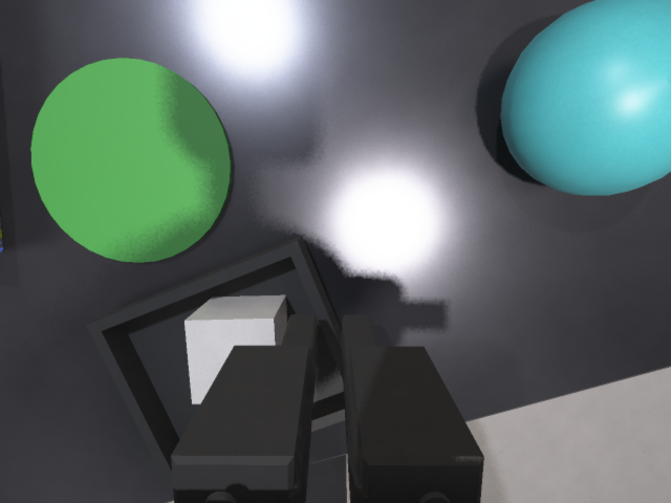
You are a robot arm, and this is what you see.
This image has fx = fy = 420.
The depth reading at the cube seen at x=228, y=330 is 0.161 m.
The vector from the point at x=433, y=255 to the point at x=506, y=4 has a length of 0.111 m.
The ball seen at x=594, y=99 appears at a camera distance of 0.123 m.
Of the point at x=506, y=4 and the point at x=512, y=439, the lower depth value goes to the point at x=506, y=4.
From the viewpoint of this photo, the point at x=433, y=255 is 0.193 m away.
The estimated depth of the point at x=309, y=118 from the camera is 0.185 m.
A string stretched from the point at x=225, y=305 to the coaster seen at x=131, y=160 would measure 0.077 m.
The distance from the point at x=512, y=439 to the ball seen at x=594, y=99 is 1.081 m.
